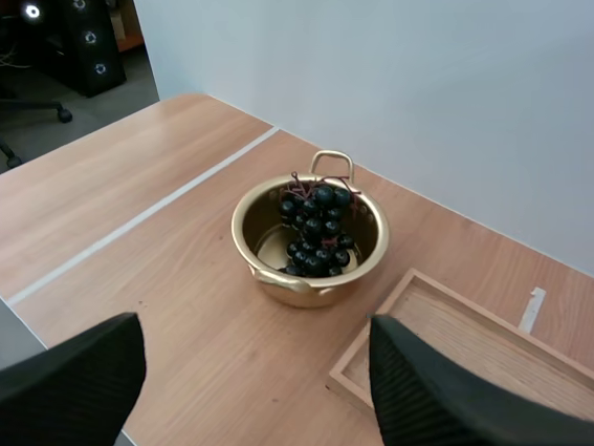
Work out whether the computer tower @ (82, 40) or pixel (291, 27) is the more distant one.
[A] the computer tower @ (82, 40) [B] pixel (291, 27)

A

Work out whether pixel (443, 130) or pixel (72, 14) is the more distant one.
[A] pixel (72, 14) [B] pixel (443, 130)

A

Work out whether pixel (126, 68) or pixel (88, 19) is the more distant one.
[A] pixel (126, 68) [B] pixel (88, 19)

A

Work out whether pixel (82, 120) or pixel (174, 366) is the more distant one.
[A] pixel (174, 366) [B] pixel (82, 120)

B

